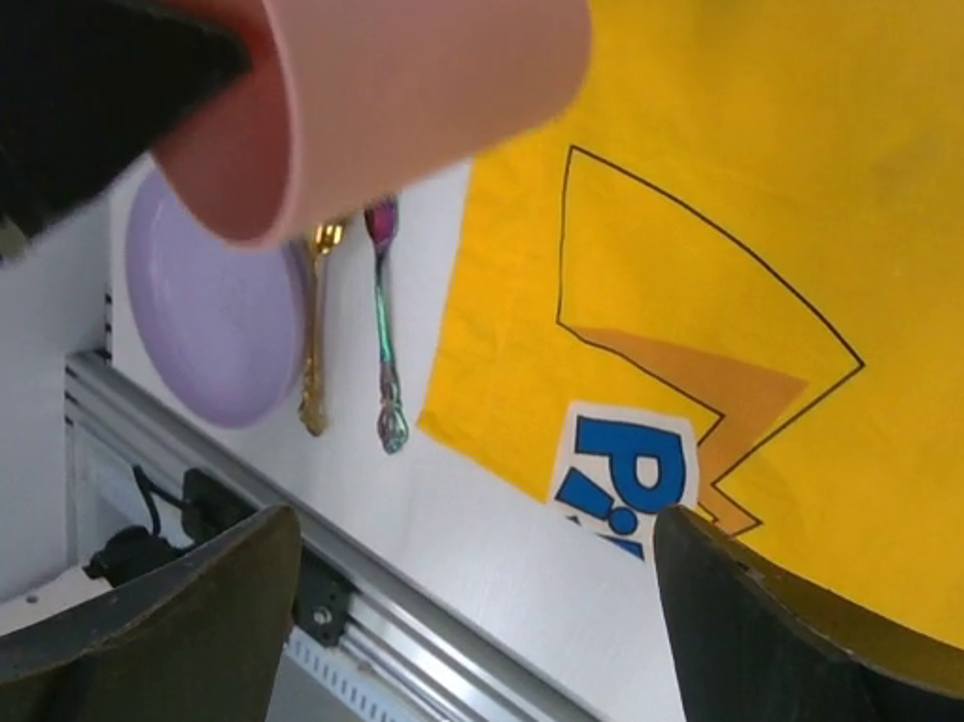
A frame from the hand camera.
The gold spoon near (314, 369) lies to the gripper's left.
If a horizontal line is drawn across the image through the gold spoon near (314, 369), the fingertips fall below it.
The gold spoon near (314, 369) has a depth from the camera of 52.1 cm.
